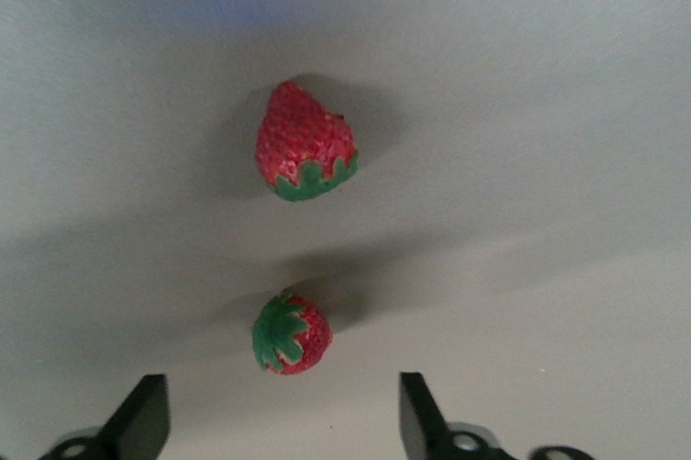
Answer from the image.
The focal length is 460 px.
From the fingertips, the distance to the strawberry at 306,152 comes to 0.09 meters.
